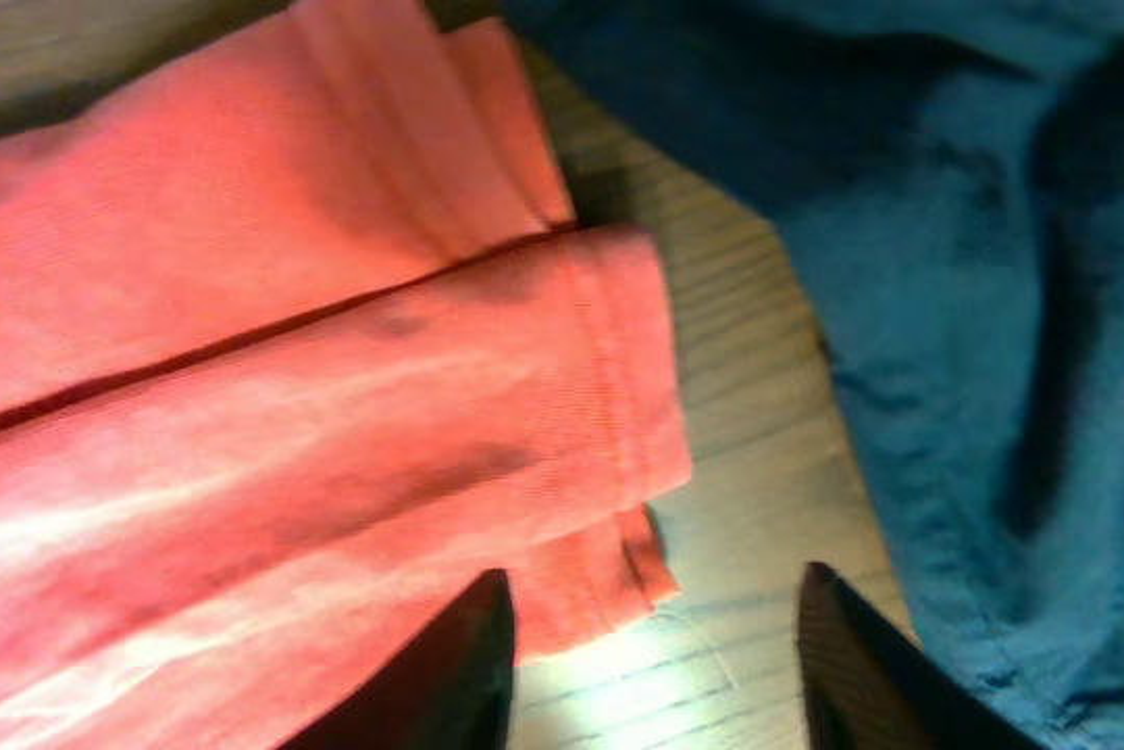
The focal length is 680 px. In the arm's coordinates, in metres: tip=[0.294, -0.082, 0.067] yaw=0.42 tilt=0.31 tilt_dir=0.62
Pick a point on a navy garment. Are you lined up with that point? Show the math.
Navy garment: pixel (1025, 165)
Going straight down, the gripper lands at: (564, 426)
Error right in the picture ≈ 0.113 m
Error up in the picture ≈ 0.055 m
Picture right, in the arm's axes = (cos(yaw), sin(yaw)) = (cos(0.42), sin(0.42)) = (0.913, 0.408)
Picture up, in the arm's axes = (-sin(yaw), cos(yaw)) = (-0.408, 0.913)
Move = error right × picture right + error up × picture up = 0.113 × (0.913, 0.408) + 0.055 × (-0.408, 0.913) = (0.081, 0.096) m
Target = tip + move = (0.294, -0.082) + (0.081, 0.096) = (0.375, 0.014) m
Length of the move = √(0.081² + 0.096²) = 0.126 m
Lined up (within 0.02 m)? 0.126 ≥ 0.02, so no
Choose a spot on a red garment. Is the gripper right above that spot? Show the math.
Red garment: pixel (321, 423)
Going straight down, the gripper lands at: (564, 426)
Error right in the picture ≈ -0.052 m
Error up in the picture ≈ 0.004 m
Picture right, in the arm's axes = (cos(yaw), sin(yaw)) = (cos(0.42), sin(0.42)) = (0.913, 0.408)
Picture up, in the arm's axes = (-sin(yaw), cos(yaw)) = (-0.408, 0.913)
Move = error right × picture right + error up × picture up = -0.052 × (0.913, 0.408) + 0.004 × (-0.408, 0.913) = (-0.049, -0.018) m
Target = tip + move = (0.294, -0.082) + (-0.049, -0.018) = (0.245, -0.100) m
Length of the move = √((-0.049)² + (-0.018)²) = 0.052 m
Lined up (within 0.02 m)? 0.052 ≥ 0.02, so no
